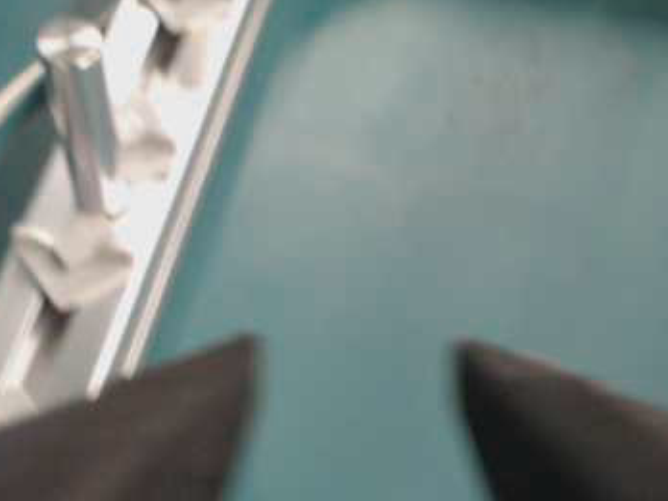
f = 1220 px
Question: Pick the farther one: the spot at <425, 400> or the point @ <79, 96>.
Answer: The spot at <425, 400>

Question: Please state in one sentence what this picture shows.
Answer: The picture shows a blurry close view of a teal surface with a silver metal rail holding a shiny cylindrical post and pale pieces, and two dark gripper fingers at the bottom edge.

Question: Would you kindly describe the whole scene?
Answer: A smooth teal surface fills most of the view, with soft light reflecting from it. Along the left side runs a silver metal rail bearing a shiny cylindrical post and several pale, angular pieces. Two dark, blurred gripper fingers extend into view from the bottom corners, with nothing visible between them except the teal surface.

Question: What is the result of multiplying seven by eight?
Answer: Fifty-six

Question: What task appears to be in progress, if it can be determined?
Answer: Unclear; possibly approaching a metal rail

